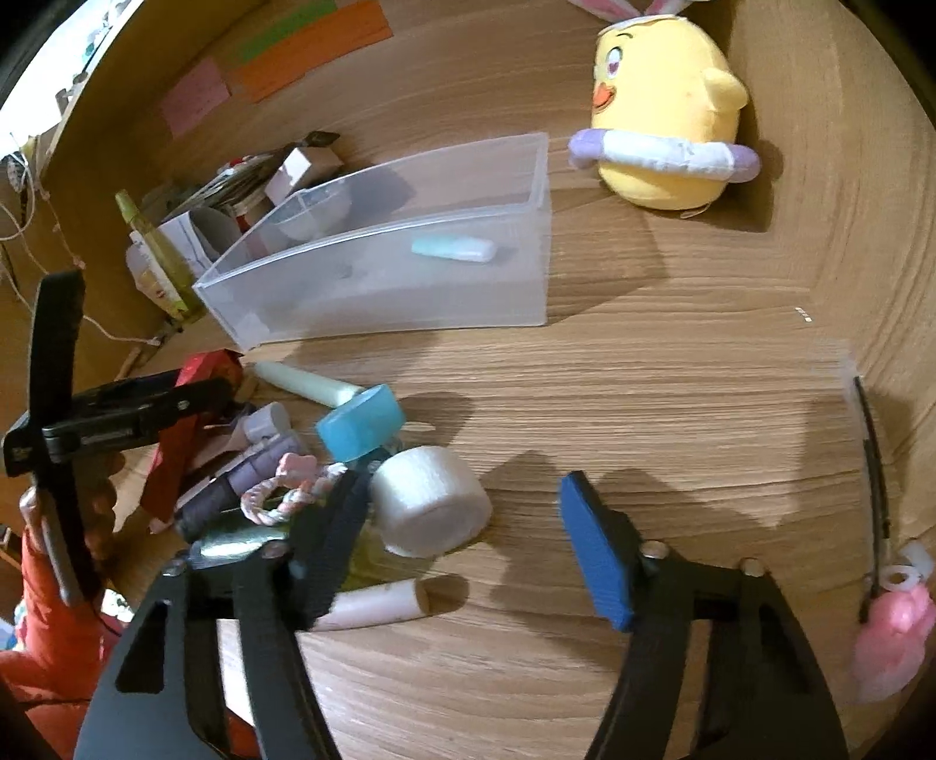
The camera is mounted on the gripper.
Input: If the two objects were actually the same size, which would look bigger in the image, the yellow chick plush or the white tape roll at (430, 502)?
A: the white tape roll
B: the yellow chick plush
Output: A: the white tape roll
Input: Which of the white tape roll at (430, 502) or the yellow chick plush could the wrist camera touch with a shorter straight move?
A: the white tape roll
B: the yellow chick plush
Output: A: the white tape roll
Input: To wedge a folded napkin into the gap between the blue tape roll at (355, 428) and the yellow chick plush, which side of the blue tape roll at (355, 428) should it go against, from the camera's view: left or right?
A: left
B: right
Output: B: right
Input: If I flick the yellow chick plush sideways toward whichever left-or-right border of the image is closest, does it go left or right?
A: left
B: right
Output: B: right
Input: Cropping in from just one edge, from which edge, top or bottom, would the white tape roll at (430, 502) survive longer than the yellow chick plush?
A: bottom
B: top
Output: B: top
